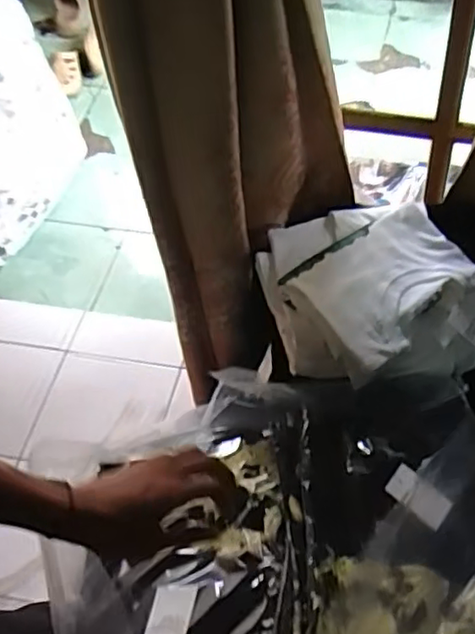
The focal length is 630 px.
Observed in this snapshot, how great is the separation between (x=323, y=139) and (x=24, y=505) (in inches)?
27.45

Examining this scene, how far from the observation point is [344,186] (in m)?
1.060

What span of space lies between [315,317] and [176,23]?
0.395 m

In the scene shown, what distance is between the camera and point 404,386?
77.9 cm

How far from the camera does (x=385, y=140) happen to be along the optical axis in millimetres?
1468

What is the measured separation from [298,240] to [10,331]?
1126 millimetres

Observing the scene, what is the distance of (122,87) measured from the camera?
952 millimetres

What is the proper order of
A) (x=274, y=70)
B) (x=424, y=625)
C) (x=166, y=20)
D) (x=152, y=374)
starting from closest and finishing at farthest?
(x=424, y=625) < (x=274, y=70) < (x=166, y=20) < (x=152, y=374)

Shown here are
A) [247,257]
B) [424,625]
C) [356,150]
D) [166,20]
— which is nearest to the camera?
[424,625]

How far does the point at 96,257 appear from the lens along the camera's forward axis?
6.432ft

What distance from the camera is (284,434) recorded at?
73.7 cm

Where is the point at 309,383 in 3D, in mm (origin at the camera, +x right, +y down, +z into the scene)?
(96, 88, 804)

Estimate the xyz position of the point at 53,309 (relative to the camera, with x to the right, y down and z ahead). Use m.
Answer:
(-0.481, -0.004, 1.834)

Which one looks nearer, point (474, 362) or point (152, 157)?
point (474, 362)

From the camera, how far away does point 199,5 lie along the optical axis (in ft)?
2.700

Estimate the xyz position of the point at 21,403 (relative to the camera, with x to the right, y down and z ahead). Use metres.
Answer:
(-0.536, 0.234, 1.706)

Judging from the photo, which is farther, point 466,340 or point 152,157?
point 152,157

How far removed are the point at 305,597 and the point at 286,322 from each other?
14.14 inches

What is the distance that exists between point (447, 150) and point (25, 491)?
784 millimetres

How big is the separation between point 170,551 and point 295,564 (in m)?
0.144

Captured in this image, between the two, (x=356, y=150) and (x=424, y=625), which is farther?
(x=356, y=150)

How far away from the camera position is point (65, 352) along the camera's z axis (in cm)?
172.0

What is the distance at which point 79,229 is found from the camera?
2.042 meters
